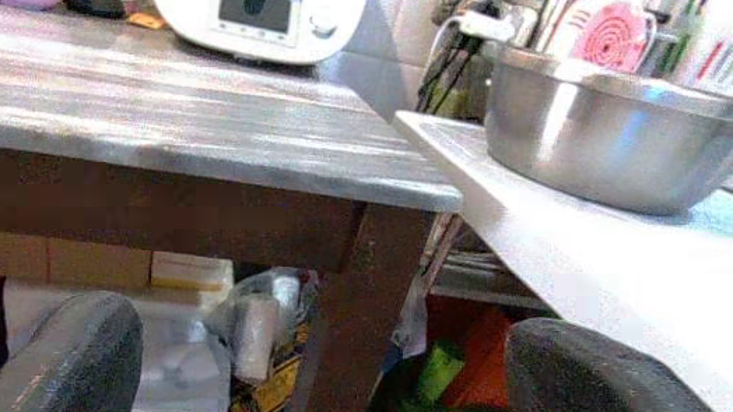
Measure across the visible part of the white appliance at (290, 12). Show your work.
Real size ≈ 25.6 cm
Endpoints: (160, 12), (361, 12)
Size in the image = 361 − 160 = 201 px
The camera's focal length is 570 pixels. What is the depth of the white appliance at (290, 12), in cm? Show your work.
Distance = focal length × real size / size in the image = 570 × 25.6 / 201 = 72.6 cm
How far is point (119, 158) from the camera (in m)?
0.368
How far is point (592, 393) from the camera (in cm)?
7.7
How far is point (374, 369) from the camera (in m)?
0.538
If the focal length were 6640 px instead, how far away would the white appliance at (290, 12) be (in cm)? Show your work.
Distance = focal length × real size / size in the image = 6640 × 25.6 / 201 = 845.7 cm
